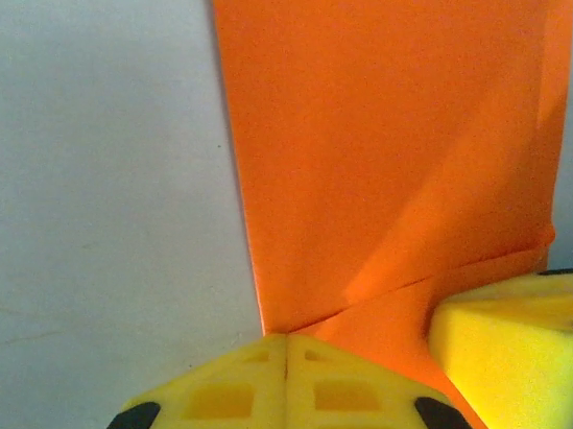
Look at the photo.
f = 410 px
is the paper at (x=384, y=132) further away than 16 centimeters from cam
Yes or no?

no

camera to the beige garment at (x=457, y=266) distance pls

not in view

